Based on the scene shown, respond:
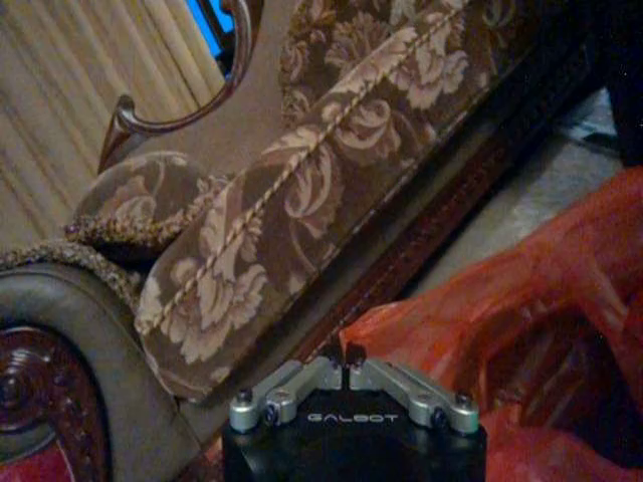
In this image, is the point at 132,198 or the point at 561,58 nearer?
the point at 132,198

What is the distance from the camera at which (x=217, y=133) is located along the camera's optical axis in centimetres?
146.1

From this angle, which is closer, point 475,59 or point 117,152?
point 475,59

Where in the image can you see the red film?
[502, 331]

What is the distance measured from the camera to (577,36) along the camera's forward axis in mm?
1019

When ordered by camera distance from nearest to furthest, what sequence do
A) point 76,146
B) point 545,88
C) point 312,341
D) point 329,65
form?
point 312,341 → point 545,88 → point 329,65 → point 76,146

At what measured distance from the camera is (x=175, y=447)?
66.7 centimetres

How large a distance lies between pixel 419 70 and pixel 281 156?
351mm

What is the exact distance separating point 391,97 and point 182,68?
163.6cm

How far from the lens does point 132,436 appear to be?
633 millimetres

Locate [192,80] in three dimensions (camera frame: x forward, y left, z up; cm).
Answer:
(192.6, 79.3, 73.4)

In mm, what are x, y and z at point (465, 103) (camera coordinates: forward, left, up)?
(774, -330, 253)

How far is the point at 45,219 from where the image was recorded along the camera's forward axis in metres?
1.761

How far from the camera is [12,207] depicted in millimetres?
1713

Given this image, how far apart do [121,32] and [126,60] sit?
115 mm

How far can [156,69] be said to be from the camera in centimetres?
187.3

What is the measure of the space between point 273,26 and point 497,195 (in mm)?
1185

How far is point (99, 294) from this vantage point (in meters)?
0.618
